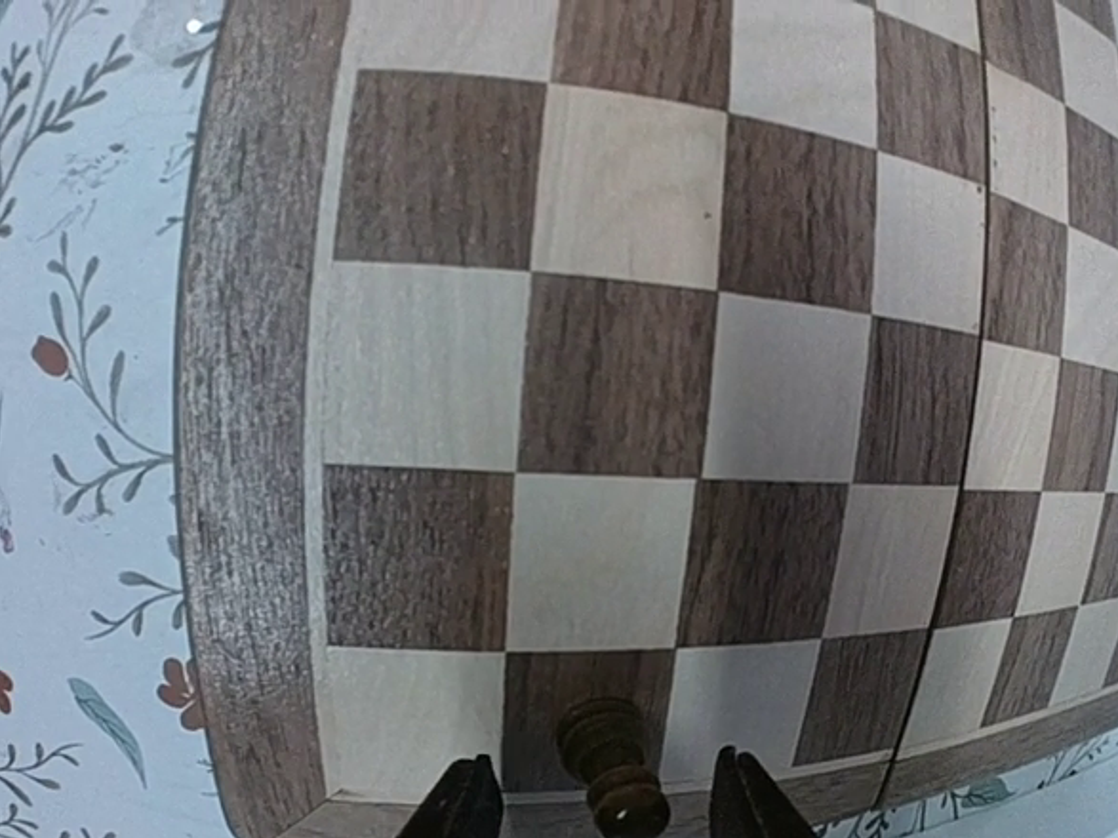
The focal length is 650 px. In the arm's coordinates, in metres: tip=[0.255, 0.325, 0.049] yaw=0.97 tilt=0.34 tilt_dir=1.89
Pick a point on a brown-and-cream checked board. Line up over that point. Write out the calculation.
Brown-and-cream checked board: at (745, 341)
Going straight down, the gripper lands at: (602, 784)
Gap right in the image ≈ 0.028 m
Gap up in the image ≈ 0.067 m
Image right, in the arm's axes = (cos(yaw), sin(yaw)) = (cos(0.97), sin(0.97)) = (0.565, 0.825)
Image up, in the arm's axes = (-sin(yaw), cos(yaw)) = (-0.825, 0.565)
Move = gap right × image right + gap up × image up = 0.028 × (0.565, 0.825) + 0.067 × (-0.825, 0.565) = (-0.039, 0.061) m
Target = tip + move = (0.255, 0.325) + (-0.039, 0.061) = (0.216, 0.386) m
Distance to move = √((-0.039)² + 0.061²) = 0.072 m
Already lined up (within 0.02 m)? 0.072 ≥ 0.02, so no
